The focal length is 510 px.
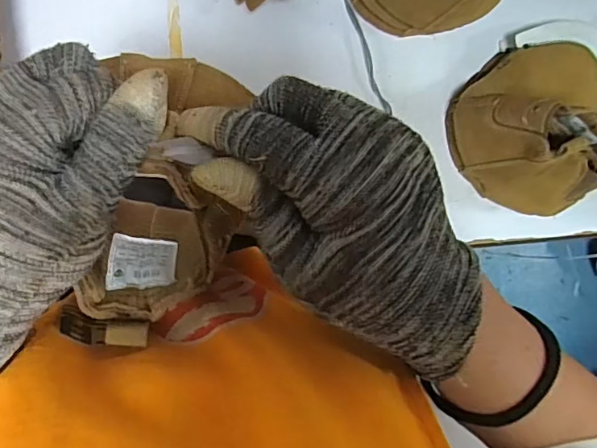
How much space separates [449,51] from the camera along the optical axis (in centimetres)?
66.9

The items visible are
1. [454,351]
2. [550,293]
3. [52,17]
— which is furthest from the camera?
[550,293]

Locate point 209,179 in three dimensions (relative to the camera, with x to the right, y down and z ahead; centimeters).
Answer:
(-3.7, -1.9, 20.7)

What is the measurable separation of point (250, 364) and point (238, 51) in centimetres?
46.9

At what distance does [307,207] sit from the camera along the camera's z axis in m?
0.20

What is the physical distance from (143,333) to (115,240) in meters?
0.07

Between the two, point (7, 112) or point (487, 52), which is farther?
point (487, 52)

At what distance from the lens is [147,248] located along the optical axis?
0.945ft

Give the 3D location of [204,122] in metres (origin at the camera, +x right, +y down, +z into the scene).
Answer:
(-0.041, -0.043, 0.211)

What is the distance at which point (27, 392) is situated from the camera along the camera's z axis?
20.8cm

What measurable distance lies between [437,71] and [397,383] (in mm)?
516

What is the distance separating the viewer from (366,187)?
0.644 ft

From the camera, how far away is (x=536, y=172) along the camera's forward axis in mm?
565

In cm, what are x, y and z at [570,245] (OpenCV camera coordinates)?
(79.6, 5.1, 168.6)

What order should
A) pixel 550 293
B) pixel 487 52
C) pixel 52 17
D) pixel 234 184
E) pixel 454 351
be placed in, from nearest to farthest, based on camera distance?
pixel 234 184 < pixel 454 351 < pixel 52 17 < pixel 487 52 < pixel 550 293

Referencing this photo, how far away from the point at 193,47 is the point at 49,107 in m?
0.45

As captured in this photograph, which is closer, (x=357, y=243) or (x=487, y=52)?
(x=357, y=243)

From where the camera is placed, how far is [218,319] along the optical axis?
0.860 feet

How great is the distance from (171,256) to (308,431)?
0.12m

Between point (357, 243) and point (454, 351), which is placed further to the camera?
point (454, 351)

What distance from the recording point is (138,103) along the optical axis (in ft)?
0.60

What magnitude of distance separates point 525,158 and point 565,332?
52.00 inches

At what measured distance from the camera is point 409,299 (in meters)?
0.22
